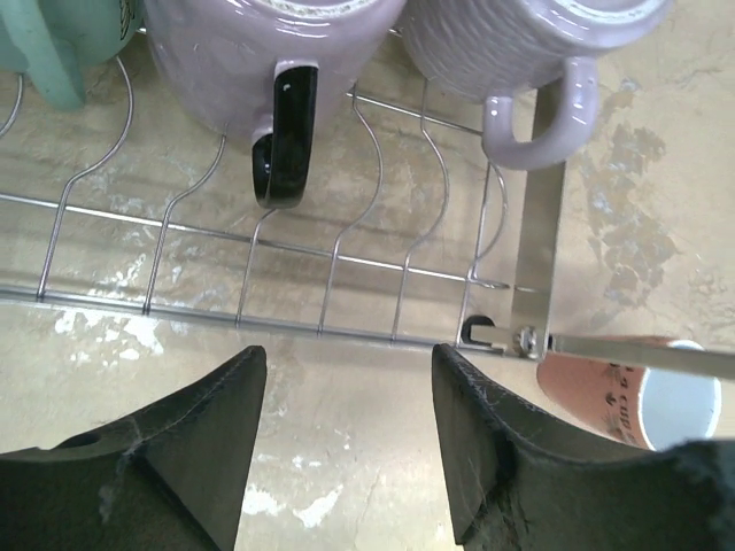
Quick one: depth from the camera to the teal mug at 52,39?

Roughly 14.2 cm.

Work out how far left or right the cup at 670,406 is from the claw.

18.8 cm to the right.

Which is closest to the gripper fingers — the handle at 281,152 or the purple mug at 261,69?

The handle.

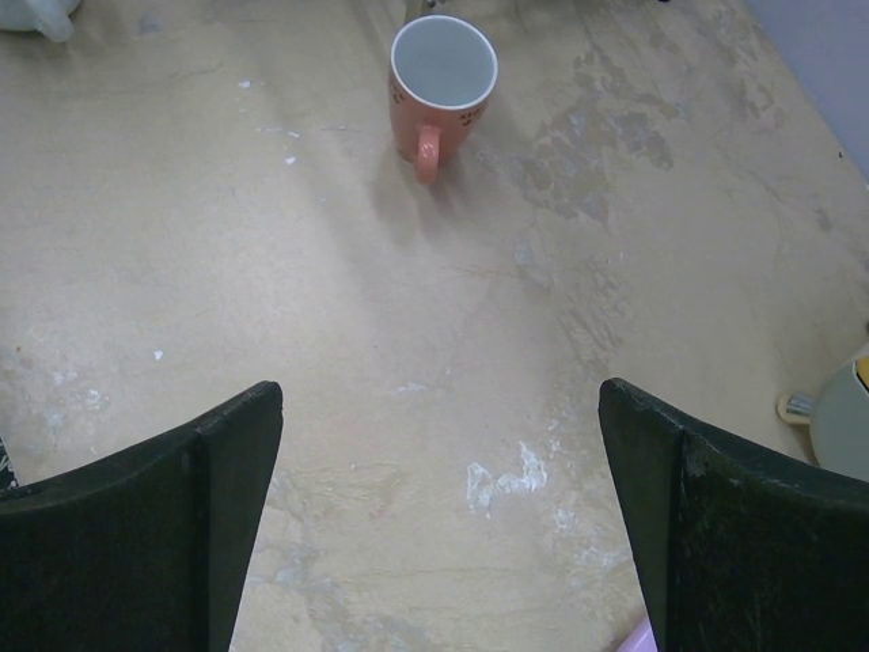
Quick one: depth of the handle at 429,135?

Roughly 33.4 cm.

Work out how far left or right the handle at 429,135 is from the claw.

0.7 cm to the left.

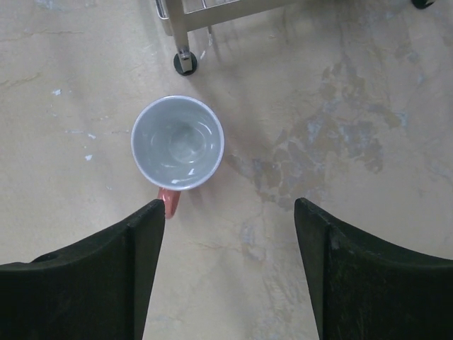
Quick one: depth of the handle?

Roughly 22.2 cm.

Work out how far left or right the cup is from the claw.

5.3 cm to the left.

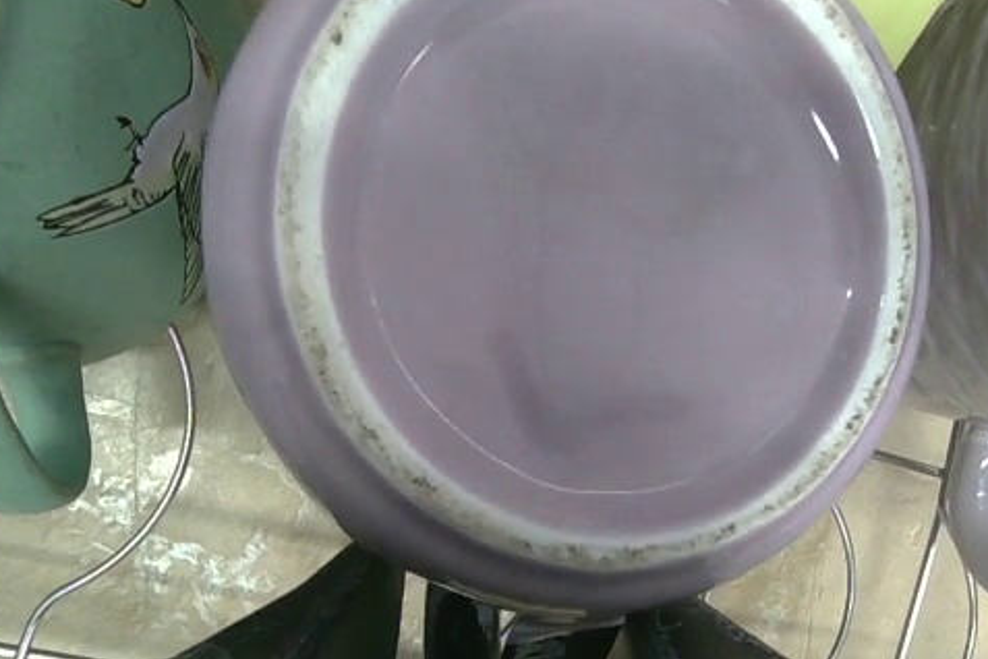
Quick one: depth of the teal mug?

Roughly 9.4 cm.

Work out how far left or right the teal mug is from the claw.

4.9 cm to the left.

